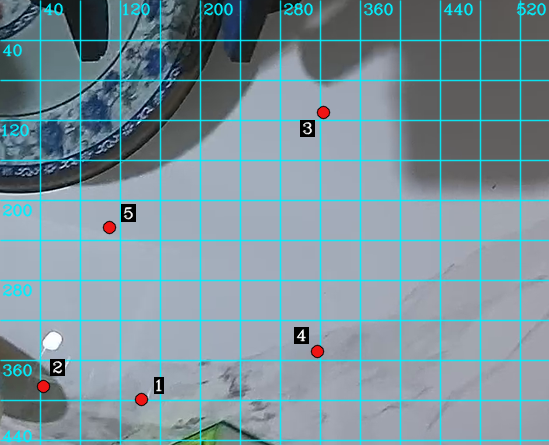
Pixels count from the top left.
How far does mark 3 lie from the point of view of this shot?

18.9 centimeters.

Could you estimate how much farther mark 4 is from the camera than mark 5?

4.6 centimeters.

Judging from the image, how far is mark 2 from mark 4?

20.0 centimeters.

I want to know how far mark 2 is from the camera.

30.8 centimeters.

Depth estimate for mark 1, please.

30.5 centimeters.

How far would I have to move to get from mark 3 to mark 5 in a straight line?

11.5 centimeters.

